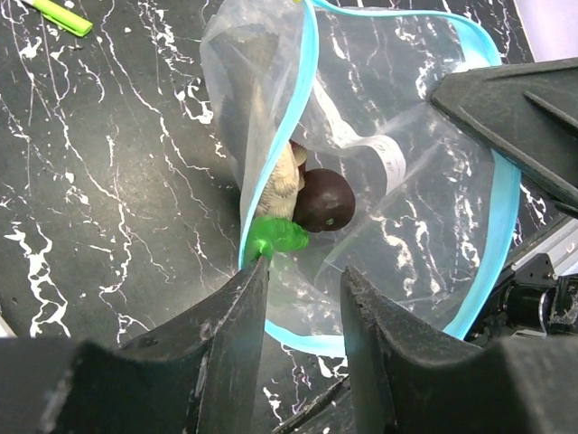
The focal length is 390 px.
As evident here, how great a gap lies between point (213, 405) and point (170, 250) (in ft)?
1.006

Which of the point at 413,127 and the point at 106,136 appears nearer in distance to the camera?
the point at 413,127

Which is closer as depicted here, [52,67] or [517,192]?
[517,192]

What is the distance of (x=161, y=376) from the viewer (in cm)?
5.0

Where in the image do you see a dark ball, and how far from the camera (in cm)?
(323, 200), 32.0 cm

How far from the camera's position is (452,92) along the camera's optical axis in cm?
15.8

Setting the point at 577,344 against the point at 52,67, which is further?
the point at 52,67

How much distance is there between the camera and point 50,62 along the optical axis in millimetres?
340

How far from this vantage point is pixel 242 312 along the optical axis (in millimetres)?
101

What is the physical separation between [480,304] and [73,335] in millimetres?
315

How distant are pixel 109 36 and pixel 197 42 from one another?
0.258 ft

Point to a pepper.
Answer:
(279, 235)

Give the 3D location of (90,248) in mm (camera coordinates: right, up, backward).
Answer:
(-170, -27, -342)

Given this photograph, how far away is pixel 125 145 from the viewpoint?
0.359 m

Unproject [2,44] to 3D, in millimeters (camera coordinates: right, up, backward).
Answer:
(-234, 141, -328)

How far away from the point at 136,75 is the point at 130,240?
0.497 feet

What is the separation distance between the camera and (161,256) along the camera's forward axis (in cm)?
36.4

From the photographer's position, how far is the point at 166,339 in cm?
7.7

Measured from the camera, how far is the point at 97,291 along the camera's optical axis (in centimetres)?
34.1

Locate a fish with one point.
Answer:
(285,181)
